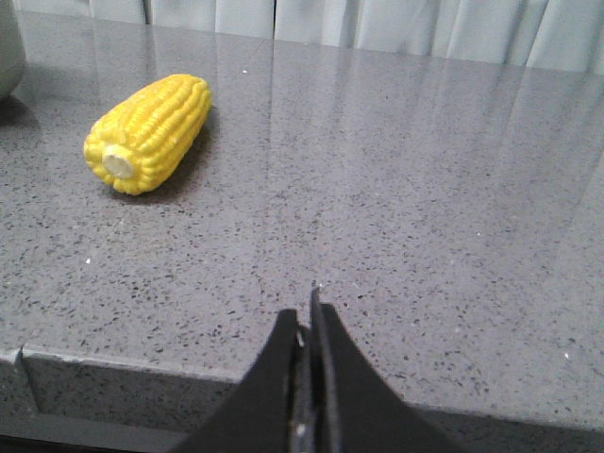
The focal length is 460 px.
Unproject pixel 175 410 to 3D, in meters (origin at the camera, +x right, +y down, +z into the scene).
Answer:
(-0.051, 0.079, 0.191)

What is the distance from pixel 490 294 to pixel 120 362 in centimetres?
17.7

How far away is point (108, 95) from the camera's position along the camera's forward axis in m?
0.441

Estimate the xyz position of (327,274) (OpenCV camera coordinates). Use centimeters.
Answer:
(1.4, 3.0, 24.1)

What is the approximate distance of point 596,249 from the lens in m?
0.285

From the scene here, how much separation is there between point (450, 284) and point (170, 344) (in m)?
0.142

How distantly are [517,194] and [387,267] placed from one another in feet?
0.489

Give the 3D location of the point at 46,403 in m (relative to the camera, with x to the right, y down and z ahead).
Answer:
(-0.104, 0.077, 0.193)

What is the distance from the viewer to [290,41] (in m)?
0.724

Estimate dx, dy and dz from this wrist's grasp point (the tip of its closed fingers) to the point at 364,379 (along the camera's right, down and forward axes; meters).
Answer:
(0.008, -0.004, -0.036)

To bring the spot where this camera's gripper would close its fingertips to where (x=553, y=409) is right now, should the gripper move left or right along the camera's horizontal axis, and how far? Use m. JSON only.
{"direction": "right", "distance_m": 0.096}

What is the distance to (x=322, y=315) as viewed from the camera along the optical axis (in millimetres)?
106

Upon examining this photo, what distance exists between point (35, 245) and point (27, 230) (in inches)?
0.64

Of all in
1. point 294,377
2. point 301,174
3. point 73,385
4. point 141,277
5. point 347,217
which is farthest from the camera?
point 301,174

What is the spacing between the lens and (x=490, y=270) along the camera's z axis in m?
0.257

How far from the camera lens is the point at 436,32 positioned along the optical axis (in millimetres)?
708

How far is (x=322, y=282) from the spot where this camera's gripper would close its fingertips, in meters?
0.118

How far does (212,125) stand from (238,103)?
6.7 centimetres

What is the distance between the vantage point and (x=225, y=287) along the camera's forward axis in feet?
0.740

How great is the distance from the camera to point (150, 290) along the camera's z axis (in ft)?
0.721

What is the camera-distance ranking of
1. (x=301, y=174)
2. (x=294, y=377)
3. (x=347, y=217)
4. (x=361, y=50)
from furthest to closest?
(x=361, y=50)
(x=301, y=174)
(x=347, y=217)
(x=294, y=377)

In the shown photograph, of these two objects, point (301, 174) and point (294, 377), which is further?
point (301, 174)

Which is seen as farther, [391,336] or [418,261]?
[418,261]

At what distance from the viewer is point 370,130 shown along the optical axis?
42.4 cm

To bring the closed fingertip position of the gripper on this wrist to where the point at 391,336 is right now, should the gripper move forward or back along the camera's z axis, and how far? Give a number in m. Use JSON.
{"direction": "forward", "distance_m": 0.091}

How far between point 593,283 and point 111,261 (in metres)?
0.255

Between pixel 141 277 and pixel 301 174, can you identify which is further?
pixel 301 174
